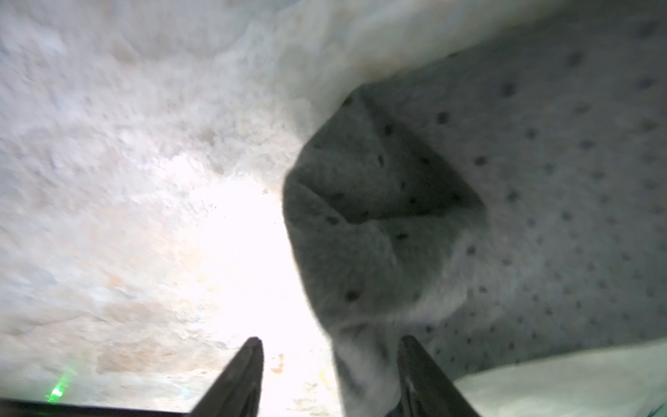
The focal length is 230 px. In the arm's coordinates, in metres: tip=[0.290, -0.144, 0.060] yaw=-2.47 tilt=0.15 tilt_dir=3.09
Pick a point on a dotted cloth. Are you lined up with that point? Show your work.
Dotted cloth: pixel (545, 115)
Spot straight below the gripper: (320, 255)
Error right in the picture ~ 0.101 m
Error up in the picture ~ 0.071 m
Picture right, in the arm's axes = (cos(yaw), sin(yaw)) = (cos(-2.47), sin(-2.47)) = (-0.783, -0.622)
Picture up, in the arm's axes = (-sin(yaw), cos(yaw)) = (0.622, -0.783)
Move = error right * picture right + error up * picture up = 0.101 * (-0.783, -0.622) + 0.071 * (0.622, -0.783) = (-0.035, -0.118) m
Target = tip + move = (0.290, -0.144) + (-0.035, -0.118) = (0.255, -0.262) m
Distance to move = sqrt((-0.035)**2 + (-0.118)**2) = 0.123 m
Lined up (within 0.02 m)? 0.123 >= 0.02, so no
